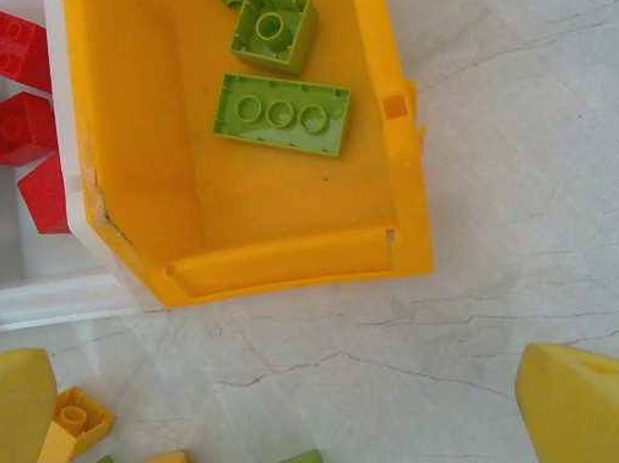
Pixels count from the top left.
**How much is the width of the green brick at [299, 115]?**
3.2 cm.

**Where along the depth axis is the yellow lego at [81, 424], counting from the camera?**
24.9 cm.

**The green brick at [299, 115] is how far from the camera?**
22.3 cm.

**Measure the green brick at [299, 115] for me, longest side.**
6.4 cm.

